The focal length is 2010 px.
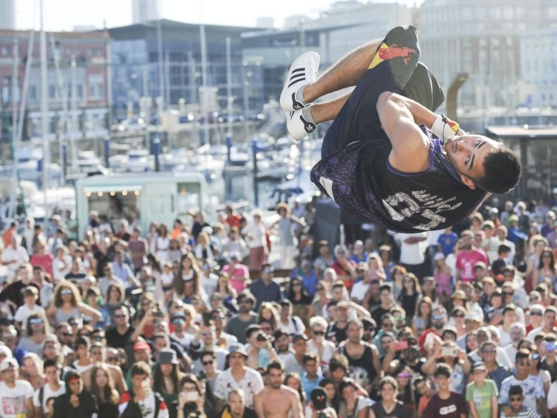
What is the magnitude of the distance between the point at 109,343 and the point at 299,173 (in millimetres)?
54587

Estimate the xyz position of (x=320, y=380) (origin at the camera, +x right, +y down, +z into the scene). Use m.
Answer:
(0.36, 1.48, 17.36)

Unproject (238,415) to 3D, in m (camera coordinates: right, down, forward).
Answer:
(-0.32, 1.67, 16.26)

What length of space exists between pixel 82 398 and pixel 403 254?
32.2 ft

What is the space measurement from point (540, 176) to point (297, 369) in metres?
19.7

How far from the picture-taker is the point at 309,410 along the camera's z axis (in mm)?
16607

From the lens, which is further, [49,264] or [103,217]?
[103,217]

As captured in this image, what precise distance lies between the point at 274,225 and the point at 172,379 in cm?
1501

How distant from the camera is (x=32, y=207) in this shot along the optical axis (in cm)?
7907

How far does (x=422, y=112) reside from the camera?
8.15 m

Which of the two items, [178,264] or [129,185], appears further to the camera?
[129,185]

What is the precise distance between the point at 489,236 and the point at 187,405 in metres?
10.1

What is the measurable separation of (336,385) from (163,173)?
28660 millimetres

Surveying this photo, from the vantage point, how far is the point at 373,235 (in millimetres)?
30644

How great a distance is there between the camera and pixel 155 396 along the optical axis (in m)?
16.5

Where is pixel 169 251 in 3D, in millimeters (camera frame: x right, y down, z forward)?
(-1571, 614, 28959)

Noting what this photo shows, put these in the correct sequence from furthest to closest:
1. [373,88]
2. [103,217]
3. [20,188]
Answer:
[20,188] → [103,217] → [373,88]

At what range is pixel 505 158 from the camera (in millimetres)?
7557

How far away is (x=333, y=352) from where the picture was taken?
1852 centimetres

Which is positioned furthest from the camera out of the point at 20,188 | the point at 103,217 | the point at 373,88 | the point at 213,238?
the point at 20,188

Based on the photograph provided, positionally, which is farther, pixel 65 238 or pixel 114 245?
pixel 65 238

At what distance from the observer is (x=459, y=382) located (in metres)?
17.5

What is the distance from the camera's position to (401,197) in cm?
809
